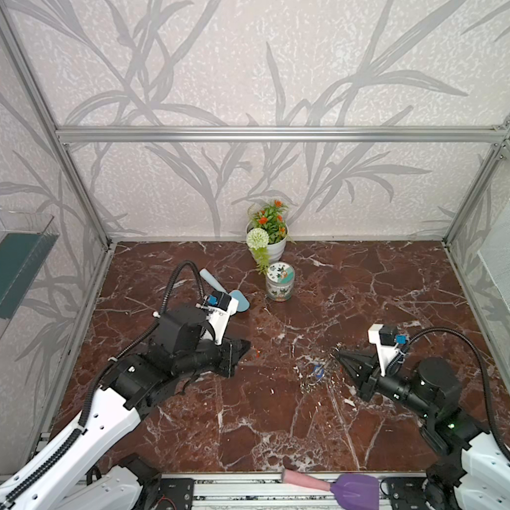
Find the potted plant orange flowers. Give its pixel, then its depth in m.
(267, 231), 1.065 m
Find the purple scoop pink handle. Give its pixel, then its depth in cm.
(359, 493), 75.3 cm
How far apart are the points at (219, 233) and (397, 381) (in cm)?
79.6
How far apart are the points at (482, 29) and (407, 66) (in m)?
0.16
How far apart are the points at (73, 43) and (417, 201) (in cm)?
104.0
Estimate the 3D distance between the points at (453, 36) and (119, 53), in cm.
76.5
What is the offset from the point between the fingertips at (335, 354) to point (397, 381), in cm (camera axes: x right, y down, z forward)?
9.9, 3.2, -8.1
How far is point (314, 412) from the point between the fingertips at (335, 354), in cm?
19.9
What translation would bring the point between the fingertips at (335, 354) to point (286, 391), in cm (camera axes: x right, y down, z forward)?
-9.5, 12.6, 14.3
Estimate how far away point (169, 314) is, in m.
0.55
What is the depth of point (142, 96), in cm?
91.6
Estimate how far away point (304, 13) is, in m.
0.78
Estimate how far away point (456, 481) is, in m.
0.64
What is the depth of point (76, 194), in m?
1.09
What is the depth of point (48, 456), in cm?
43.2
